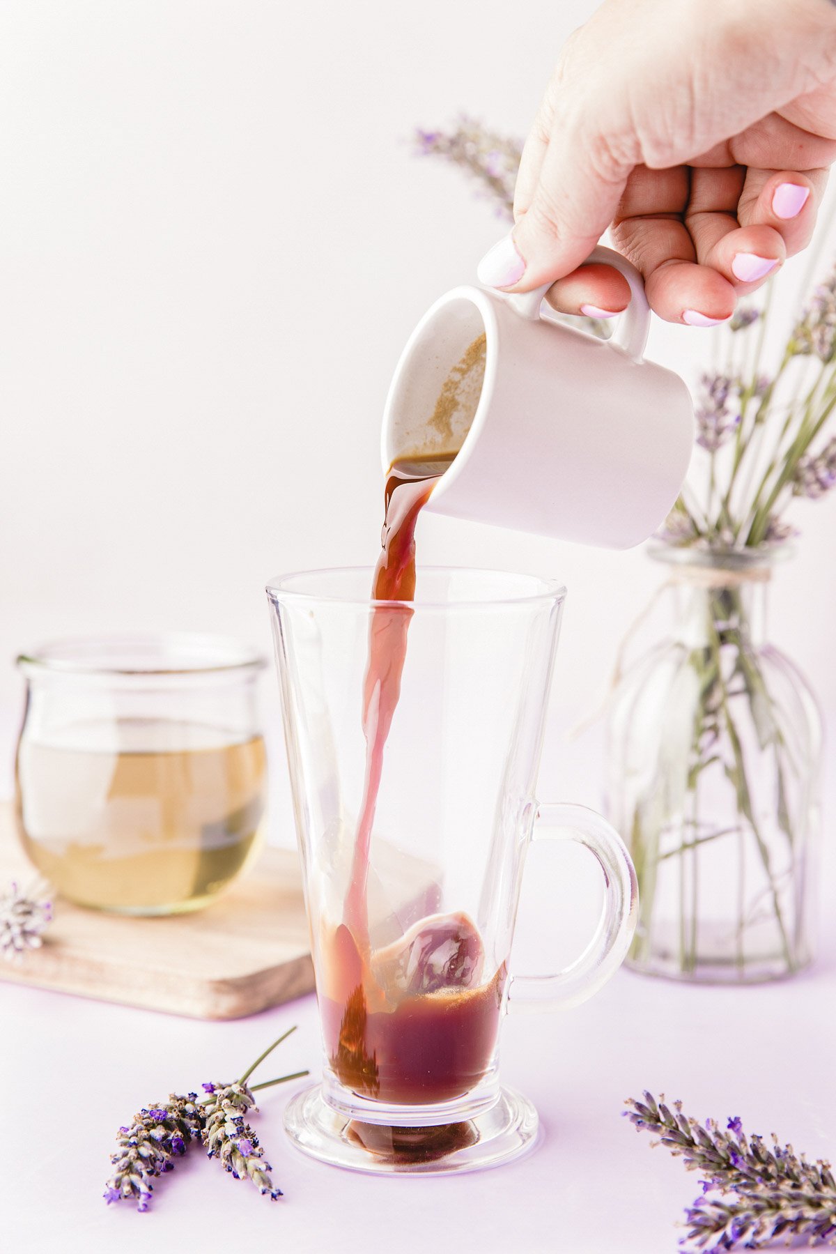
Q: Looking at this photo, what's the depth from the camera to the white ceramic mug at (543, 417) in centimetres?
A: Around 48.4 cm.
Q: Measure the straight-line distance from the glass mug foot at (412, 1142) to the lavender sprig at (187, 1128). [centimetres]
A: About 5.4 cm apart.
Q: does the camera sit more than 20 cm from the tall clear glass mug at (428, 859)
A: Yes.
